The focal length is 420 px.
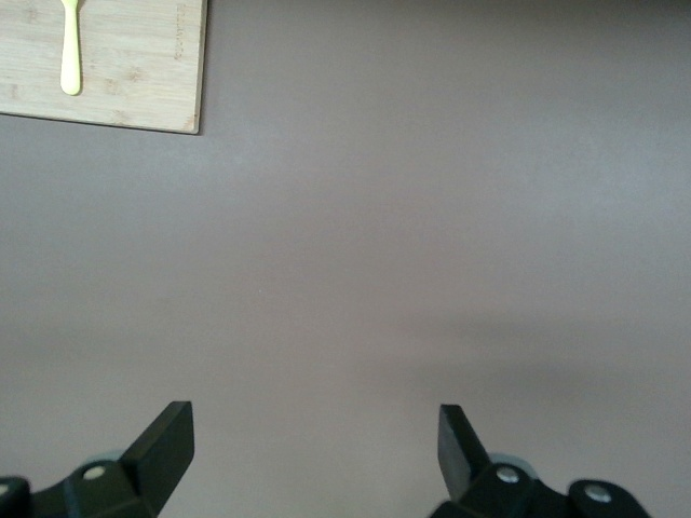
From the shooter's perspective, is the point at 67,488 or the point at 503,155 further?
the point at 503,155

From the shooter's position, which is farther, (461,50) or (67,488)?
(461,50)

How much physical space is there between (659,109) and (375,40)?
39.0cm

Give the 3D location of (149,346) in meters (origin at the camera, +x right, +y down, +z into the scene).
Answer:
(-0.283, 0.123, 0.592)

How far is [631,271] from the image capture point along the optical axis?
0.58 meters

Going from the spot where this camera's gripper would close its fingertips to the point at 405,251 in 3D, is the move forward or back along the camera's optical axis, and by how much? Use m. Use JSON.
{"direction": "forward", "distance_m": 0.413}

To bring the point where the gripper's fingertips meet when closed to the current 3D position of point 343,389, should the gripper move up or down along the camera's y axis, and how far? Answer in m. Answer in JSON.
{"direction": "down", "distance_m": 0.125}

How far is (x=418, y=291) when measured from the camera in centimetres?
58.3

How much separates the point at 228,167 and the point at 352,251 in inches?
7.97

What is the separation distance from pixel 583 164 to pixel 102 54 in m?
0.65

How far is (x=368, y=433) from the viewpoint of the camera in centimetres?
60.9

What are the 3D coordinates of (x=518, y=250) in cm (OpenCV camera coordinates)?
(23.6, -1.4, 57.6)

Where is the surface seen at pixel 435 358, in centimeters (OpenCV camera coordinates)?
(12.5, 14.0, 59.5)

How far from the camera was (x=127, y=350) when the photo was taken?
0.59 metres

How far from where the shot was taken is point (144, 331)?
0.59 m

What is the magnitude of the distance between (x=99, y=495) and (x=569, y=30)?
2.187ft

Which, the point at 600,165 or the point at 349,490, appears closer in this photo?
the point at 600,165

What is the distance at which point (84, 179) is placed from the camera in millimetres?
563

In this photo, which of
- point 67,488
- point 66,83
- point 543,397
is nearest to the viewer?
point 67,488

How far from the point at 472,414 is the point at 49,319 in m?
0.62

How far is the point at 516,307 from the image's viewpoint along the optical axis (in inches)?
23.09

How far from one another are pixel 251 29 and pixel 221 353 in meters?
0.44

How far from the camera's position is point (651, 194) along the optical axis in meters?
0.57

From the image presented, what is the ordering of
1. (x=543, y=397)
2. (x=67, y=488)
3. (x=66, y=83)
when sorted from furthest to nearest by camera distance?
(x=543, y=397) > (x=66, y=83) > (x=67, y=488)

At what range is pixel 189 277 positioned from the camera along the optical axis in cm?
58.0

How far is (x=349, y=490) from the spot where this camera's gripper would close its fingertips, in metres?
0.54

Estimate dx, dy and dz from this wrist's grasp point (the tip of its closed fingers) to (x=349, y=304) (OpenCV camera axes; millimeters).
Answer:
(12, 2, 422)
